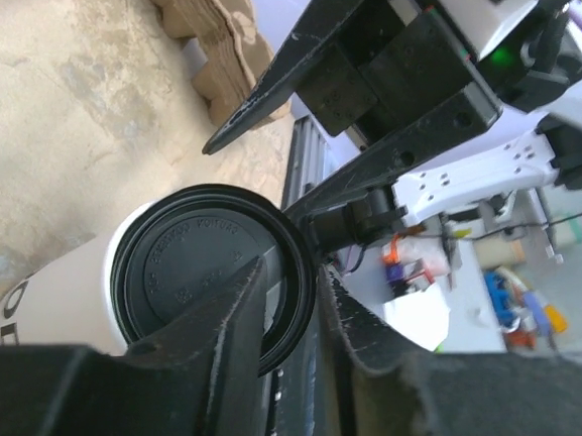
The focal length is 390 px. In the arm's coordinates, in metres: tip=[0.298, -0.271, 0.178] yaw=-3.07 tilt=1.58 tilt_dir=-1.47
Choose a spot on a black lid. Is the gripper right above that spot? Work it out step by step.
Black lid: pixel (198, 235)
Going straight down, the gripper lands at: (27, 362)
Gap right in the picture ≈ -0.008 m (measured parallel to the ground, though from here the point appears right of the landing spot)
Gap up in the picture ≈ 0.033 m
Picture right, in the arm's axes = (cos(yaw), sin(yaw)) = (cos(-3.07), sin(-3.07)) = (-0.997, -0.072)
Picture up, in the arm's axes = (-sin(yaw), cos(yaw)) = (0.072, -0.997)
Move = gap right * picture right + gap up * picture up = -0.008 * (-0.997, -0.072) + 0.033 * (0.072, -0.997) = (0.010, -0.032) m
New position = tip + move = (0.298, -0.271) + (0.010, -0.032) = (0.308, -0.303) m
Length of the move = sqrt(0.010^2 + (-0.032)^2) = 0.034 m
Lined up (within 0.02 m)? 0.034 >= 0.02, so no
